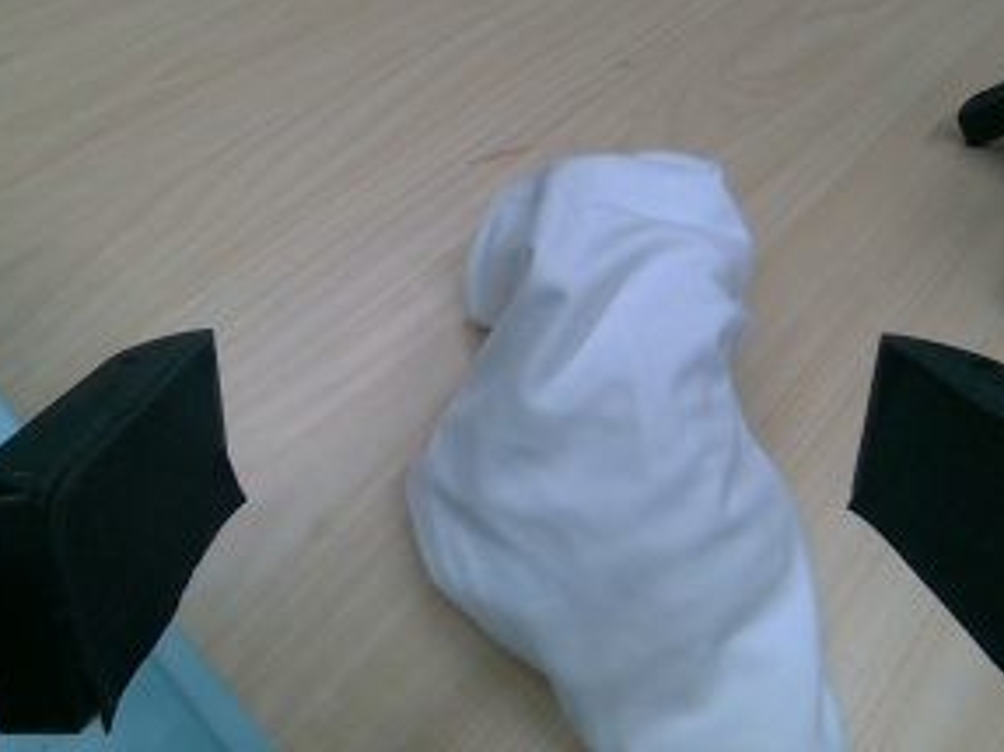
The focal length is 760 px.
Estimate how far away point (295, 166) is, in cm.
30.7
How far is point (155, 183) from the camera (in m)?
0.297
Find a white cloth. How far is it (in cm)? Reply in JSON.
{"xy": [603, 508], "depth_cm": 18.4}
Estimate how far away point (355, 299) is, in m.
0.272
